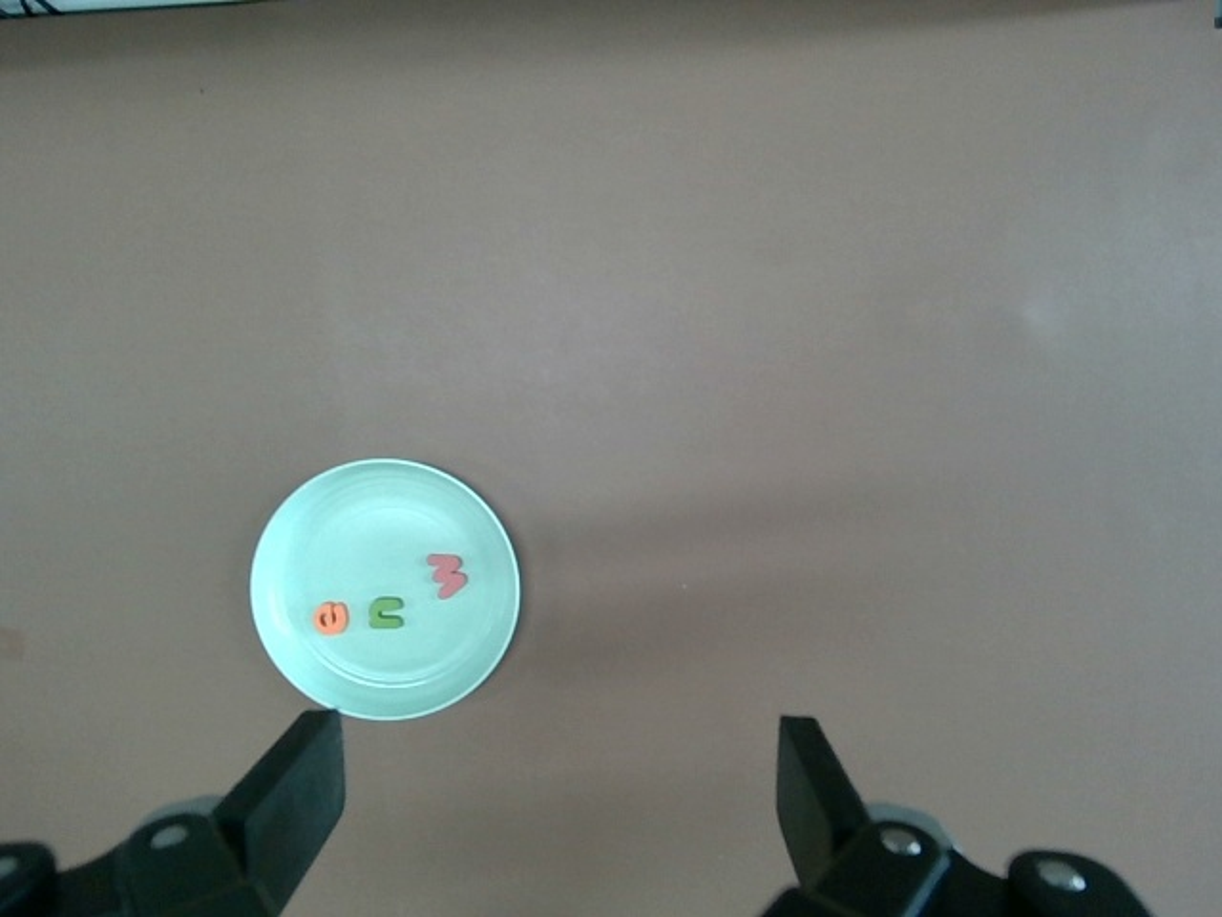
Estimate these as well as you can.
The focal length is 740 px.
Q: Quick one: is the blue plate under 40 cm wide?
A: yes
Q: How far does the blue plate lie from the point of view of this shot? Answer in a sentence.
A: Measured from the camera, the blue plate is 57.0 cm away.
